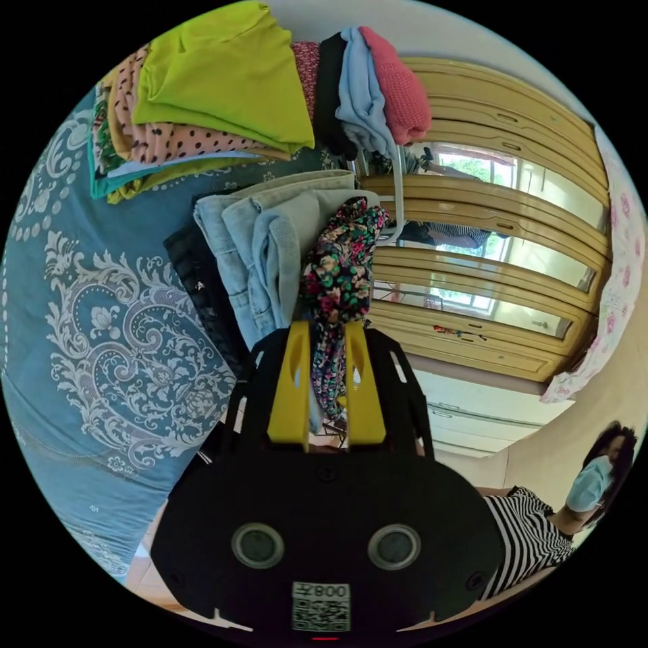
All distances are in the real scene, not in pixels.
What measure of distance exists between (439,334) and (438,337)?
4.2 cm

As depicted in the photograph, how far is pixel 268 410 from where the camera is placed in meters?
0.070

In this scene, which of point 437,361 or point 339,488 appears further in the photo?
point 437,361

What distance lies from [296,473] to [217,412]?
0.588 meters

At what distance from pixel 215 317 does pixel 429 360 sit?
6.821 feet

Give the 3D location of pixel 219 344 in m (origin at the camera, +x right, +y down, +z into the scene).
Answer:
(-0.272, 0.036, 0.429)

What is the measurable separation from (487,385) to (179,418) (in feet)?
7.839

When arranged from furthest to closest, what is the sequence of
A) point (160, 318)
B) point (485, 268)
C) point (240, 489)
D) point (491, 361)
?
point (491, 361)
point (485, 268)
point (160, 318)
point (240, 489)

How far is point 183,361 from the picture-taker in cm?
38.7

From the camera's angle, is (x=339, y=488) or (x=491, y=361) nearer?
(x=339, y=488)

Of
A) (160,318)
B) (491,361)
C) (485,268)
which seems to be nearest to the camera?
(160,318)

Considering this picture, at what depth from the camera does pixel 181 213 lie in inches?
11.58

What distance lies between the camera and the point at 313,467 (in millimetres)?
48

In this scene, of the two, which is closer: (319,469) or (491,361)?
(319,469)

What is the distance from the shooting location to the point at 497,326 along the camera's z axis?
118.4cm

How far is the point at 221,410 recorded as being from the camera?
19.57 inches

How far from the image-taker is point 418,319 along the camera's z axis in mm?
1643

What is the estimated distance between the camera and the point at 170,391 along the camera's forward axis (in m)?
0.358

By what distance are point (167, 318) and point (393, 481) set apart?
0.489m

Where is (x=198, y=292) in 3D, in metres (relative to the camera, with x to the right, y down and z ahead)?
(-0.259, -0.074, 0.320)

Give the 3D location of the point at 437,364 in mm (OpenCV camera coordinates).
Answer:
(1188, 371, 1839)

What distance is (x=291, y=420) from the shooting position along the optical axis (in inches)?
2.64
